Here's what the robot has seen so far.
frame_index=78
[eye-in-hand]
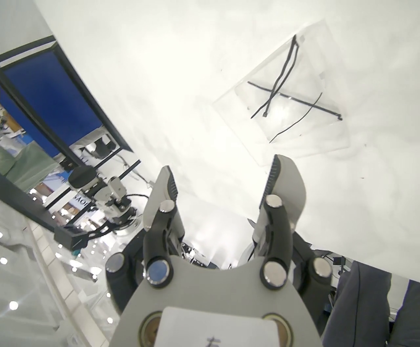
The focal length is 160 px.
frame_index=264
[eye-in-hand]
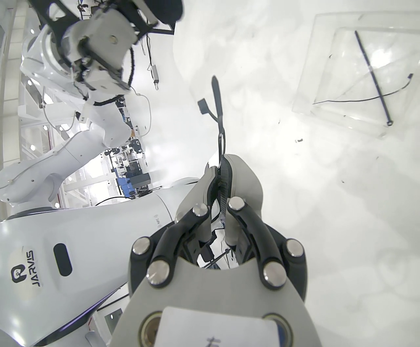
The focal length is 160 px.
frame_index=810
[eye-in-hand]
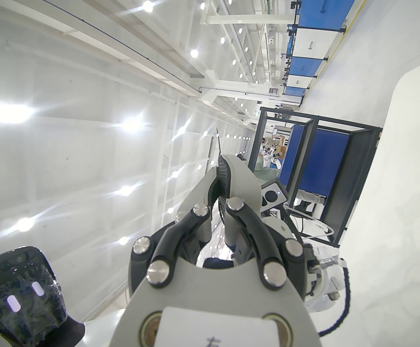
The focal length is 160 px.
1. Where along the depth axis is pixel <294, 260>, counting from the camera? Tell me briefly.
Approximately 66 millimeters.
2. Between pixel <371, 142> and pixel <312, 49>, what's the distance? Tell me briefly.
Looks like 4558 millimeters.
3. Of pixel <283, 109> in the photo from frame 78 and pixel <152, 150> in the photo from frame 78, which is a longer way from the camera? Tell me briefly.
Pixel <152, 150> in the photo from frame 78 lies farther out.
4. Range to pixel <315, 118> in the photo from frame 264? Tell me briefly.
204 millimeters from the camera.
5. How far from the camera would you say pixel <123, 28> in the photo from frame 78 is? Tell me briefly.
That's 205 millimeters.
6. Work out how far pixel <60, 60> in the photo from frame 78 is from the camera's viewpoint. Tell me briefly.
Close to 867 millimeters.
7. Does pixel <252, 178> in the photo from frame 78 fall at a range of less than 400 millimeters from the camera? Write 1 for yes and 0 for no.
1
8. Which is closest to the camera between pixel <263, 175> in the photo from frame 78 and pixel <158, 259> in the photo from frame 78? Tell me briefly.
Should be pixel <158, 259> in the photo from frame 78.
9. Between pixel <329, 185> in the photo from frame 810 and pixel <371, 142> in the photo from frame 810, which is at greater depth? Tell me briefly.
Looks like pixel <329, 185> in the photo from frame 810.
